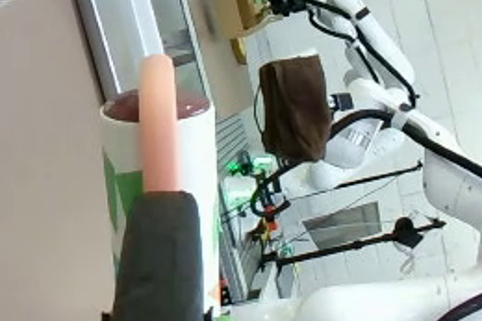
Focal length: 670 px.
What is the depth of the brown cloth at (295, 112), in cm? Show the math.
Real span ≈ 16.0 cm
Edges: (294, 58), (297, 162)
Span in the image = √((297 - 294)² + (162 - 58)²) = 104 px
Distance = focal length · real span / span in the image = 670 · 16.0 / 104 = 103.1 cm
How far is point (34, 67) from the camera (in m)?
0.676
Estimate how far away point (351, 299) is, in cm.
102.0
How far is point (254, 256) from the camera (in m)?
2.646
